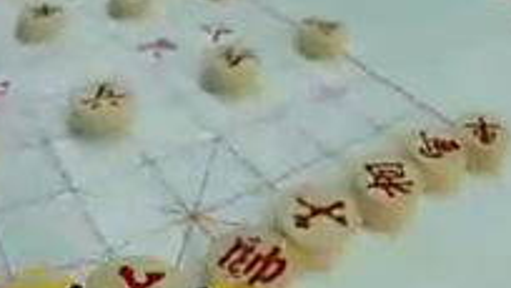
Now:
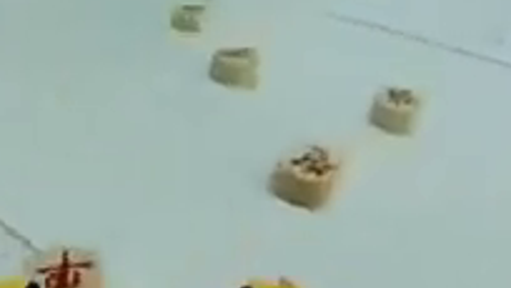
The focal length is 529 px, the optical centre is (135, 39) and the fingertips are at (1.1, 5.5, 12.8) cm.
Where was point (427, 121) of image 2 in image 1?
out of view
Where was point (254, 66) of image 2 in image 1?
out of view
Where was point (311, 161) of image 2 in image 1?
out of view
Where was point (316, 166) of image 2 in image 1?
out of view
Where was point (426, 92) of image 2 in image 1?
out of view
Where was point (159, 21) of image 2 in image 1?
out of view
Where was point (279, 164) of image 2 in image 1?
out of view
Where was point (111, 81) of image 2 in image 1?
[457, 17]
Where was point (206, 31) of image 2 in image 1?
out of view
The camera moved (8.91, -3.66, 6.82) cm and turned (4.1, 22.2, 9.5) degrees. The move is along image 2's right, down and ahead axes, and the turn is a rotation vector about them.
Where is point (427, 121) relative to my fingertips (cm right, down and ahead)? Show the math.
Same point in image 1: out of view, so can't triangulate
Estimated depth ≈ 23.2 cm
Right of the camera ≈ 14.5 cm
Down from the camera ≈ 4.1 cm
Offset = (right, down, depth) - fingertips = (14.5, 4.1, 23.2) - (1.1, 5.5, 12.8) = (13.4, -1.4, 10.4) cm
Between the fingers? no
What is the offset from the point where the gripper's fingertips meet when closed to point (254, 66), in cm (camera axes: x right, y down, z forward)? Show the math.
Same point in image 1: out of view, so can't triangulate
Estimated depth ≈ 27.4 cm
Right of the camera = (x - centre x) · depth / focal length = (254 - 135) · 27.4 / 529 = 6.2 cm
Down from the camera = (y - centre y) · depth / focal length = (66 - 39) · 27.4 / 529 = 1.4 cm
Offset = (right, down, depth) - fingertips = (6.2, 1.4, 27.4) - (1.1, 5.5, 12.8) = (5.1, -4.1, 14.6) cm
Between the fingers? no
